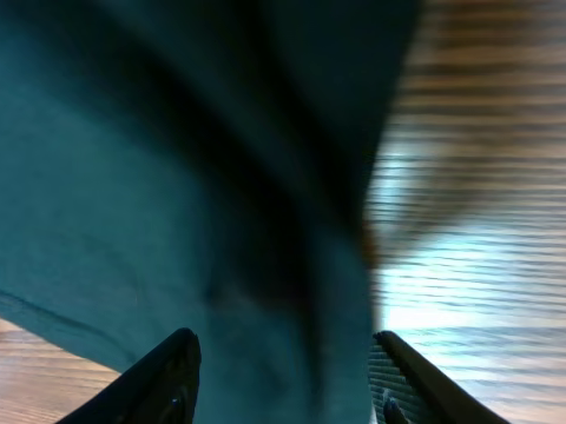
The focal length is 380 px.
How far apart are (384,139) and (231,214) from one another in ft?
0.165

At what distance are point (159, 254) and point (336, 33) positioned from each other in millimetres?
93

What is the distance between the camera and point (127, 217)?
129mm

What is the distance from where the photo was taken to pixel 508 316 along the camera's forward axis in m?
0.108

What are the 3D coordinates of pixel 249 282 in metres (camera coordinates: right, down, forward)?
(-0.011, 0.023, 0.128)

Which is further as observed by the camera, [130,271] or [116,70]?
[130,271]

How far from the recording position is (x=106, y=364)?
189 millimetres

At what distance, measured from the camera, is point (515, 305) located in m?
0.106

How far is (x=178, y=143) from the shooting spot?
0.352 feet

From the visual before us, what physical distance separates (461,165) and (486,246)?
2.5 cm

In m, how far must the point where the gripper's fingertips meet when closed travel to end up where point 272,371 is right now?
0.063

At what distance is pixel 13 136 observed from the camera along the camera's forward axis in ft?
0.407

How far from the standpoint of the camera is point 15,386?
0.791 feet

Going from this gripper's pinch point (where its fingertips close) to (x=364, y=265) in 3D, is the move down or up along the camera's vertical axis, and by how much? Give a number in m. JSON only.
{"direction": "up", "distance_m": 0.019}

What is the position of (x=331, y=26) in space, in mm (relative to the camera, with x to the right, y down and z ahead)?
(10, -39, 79)

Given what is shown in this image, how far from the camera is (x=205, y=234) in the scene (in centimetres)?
12.3

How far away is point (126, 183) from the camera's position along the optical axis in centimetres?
12.1

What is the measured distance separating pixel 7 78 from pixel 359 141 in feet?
0.344

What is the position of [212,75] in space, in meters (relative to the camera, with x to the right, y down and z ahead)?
(-0.017, -0.033, 0.094)

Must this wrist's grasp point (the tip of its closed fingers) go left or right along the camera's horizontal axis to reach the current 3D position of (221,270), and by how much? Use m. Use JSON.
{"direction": "left", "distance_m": 0.021}

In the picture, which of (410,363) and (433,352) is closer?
(410,363)

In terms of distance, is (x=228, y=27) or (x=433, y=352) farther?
(x=433, y=352)

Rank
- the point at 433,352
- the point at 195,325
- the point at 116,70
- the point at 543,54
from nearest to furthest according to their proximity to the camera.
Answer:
1. the point at 543,54
2. the point at 116,70
3. the point at 433,352
4. the point at 195,325

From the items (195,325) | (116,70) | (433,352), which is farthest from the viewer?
(195,325)

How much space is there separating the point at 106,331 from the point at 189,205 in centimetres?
9.2

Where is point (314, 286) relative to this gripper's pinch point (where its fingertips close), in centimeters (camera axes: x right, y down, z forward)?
(1.0, -1.1, 2.6)

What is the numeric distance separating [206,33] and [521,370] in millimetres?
133
